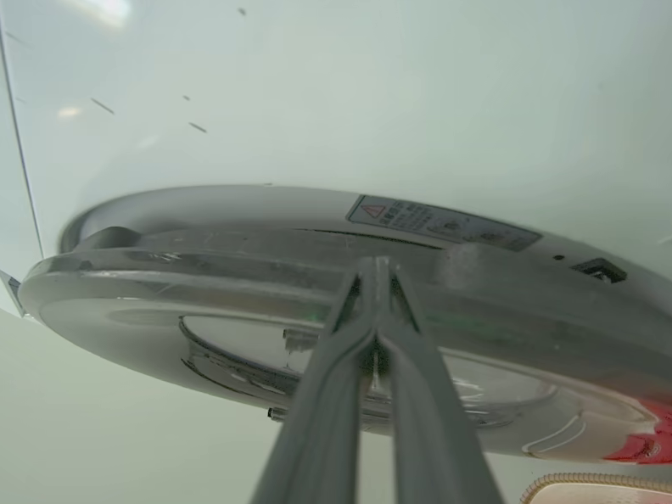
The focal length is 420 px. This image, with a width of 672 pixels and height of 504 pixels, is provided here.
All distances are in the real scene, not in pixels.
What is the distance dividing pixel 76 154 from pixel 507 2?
0.165 m

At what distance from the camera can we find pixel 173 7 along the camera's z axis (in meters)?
0.109

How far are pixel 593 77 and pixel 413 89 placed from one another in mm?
46

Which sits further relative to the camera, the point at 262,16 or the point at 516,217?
the point at 516,217

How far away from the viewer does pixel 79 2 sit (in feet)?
0.371

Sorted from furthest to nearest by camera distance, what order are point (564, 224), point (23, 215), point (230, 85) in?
point (23, 215), point (564, 224), point (230, 85)

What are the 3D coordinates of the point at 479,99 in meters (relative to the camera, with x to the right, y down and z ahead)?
(0.040, -0.042, 0.112)

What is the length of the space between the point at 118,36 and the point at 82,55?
0.017 metres

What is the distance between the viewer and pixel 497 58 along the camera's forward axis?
10.1 cm

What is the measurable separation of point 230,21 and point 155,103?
0.045 m

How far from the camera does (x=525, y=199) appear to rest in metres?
0.143

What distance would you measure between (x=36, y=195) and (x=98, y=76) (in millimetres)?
105

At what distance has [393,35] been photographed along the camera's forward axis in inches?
4.03

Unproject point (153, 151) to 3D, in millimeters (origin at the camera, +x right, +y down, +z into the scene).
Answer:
(-68, -38, 160)

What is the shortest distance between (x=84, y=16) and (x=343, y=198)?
3.76 inches

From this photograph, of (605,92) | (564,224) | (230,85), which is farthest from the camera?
(564,224)

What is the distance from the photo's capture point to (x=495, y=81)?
107mm

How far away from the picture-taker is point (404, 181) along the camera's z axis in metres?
0.147

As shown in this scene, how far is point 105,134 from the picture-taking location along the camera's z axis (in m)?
0.158

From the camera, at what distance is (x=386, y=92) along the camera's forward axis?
0.117m

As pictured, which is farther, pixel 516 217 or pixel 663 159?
pixel 516 217

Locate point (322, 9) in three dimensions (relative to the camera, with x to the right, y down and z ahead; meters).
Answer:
(-0.003, -0.059, 0.101)
